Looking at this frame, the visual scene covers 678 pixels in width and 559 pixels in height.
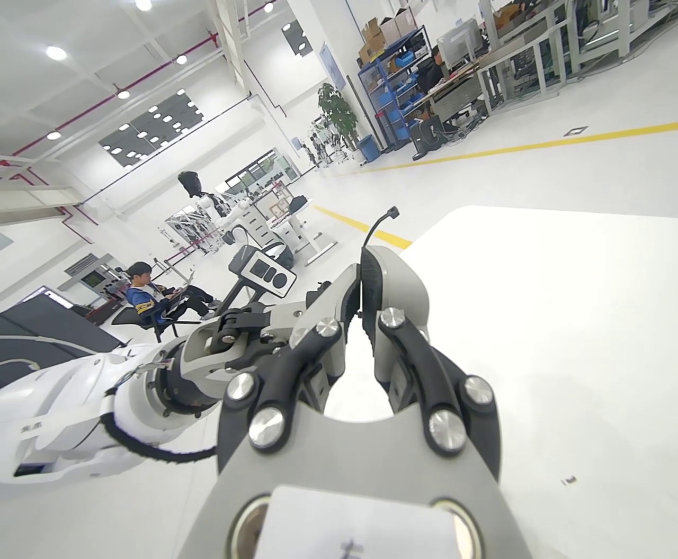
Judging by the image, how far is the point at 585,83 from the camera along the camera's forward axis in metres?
2.600

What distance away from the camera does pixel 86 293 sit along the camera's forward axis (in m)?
4.527

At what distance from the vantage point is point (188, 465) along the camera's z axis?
140.5 cm

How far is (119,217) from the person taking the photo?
5.511 metres

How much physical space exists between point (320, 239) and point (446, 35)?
10.583 ft

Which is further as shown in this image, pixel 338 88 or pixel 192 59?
pixel 192 59

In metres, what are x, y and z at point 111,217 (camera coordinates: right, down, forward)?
(-5.740, -1.025, 5.468)

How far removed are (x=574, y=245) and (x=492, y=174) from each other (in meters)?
2.130

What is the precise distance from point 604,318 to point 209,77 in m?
7.978

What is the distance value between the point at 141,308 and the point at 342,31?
5071 mm

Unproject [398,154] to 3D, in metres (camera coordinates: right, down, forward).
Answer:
(0.745, -2.069, 4.534)

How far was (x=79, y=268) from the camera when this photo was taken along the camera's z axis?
4774 millimetres

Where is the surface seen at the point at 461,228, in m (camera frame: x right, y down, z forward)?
(0.258, -0.082, 0.595)

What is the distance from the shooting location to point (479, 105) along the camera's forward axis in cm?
369.1

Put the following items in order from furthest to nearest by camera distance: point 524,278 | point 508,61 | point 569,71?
point 508,61, point 569,71, point 524,278

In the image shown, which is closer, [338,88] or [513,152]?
[513,152]

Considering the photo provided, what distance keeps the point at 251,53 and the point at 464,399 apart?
7.795 meters

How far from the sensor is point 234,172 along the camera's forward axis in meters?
6.116

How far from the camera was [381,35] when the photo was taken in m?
3.907

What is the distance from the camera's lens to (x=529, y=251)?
0.432 metres

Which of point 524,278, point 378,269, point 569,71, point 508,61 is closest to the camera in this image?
point 378,269

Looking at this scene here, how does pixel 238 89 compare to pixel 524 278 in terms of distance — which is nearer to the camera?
pixel 524 278

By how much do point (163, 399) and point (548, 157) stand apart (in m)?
2.607
